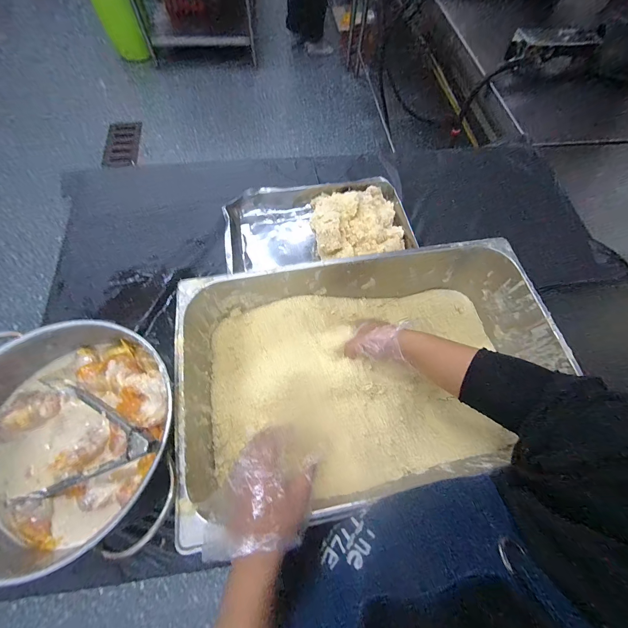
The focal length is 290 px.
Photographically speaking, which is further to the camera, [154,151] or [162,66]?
[162,66]

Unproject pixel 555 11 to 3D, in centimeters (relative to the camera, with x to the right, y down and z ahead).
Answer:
(87.4, -109.4, 105.7)

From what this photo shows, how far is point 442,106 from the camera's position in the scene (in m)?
1.706

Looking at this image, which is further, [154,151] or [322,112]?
[322,112]

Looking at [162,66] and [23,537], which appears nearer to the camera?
[23,537]

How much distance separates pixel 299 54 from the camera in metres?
2.169

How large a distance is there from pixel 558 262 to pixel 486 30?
1.173 metres

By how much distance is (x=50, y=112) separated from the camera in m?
1.802

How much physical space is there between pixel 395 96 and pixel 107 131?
1778 millimetres

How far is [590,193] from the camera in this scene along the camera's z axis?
1106mm

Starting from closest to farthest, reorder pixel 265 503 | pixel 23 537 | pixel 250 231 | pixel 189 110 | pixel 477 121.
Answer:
1. pixel 265 503
2. pixel 23 537
3. pixel 250 231
4. pixel 477 121
5. pixel 189 110

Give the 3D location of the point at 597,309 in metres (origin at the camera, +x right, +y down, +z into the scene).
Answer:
(0.623, -0.010, 0.644)

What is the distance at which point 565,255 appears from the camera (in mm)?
687

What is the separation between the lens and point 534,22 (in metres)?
1.122

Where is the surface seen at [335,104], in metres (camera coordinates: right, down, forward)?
(0.147, -1.416, 1.981)

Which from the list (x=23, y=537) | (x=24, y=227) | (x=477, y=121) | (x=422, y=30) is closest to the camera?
(x=23, y=537)

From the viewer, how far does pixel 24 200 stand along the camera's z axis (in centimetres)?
156.5

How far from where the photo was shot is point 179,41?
2012mm

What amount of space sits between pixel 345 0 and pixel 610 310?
8.232 feet

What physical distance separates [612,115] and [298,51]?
2077mm

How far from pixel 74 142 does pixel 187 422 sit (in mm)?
2208

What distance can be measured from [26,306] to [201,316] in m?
1.578

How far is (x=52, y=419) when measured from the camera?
1.223 feet
